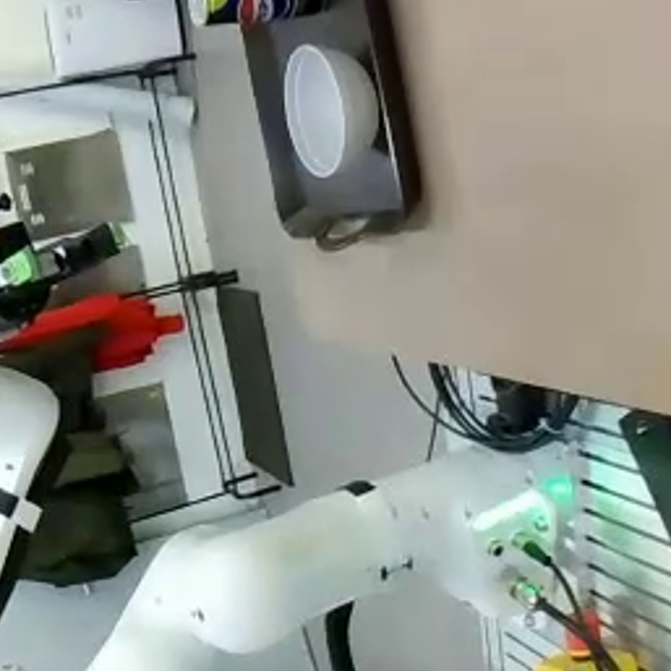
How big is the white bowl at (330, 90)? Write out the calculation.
Physical size ≈ 10.2 cm
Edge pixels: (332, 50), (332, 173)
Size in the image = 173 - 50 = 123 px
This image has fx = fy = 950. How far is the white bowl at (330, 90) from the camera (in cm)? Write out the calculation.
Distance from the camera = focal length · physical size / size in the image = 950 · 10.2 / 123 = 78.8 cm
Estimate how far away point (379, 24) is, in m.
0.696
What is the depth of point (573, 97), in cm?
53.8
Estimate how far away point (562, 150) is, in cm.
56.4
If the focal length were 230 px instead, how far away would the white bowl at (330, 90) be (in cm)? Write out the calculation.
Distance from the camera = focal length · physical size / size in the image = 230 · 10.2 / 123 = 19.1 cm
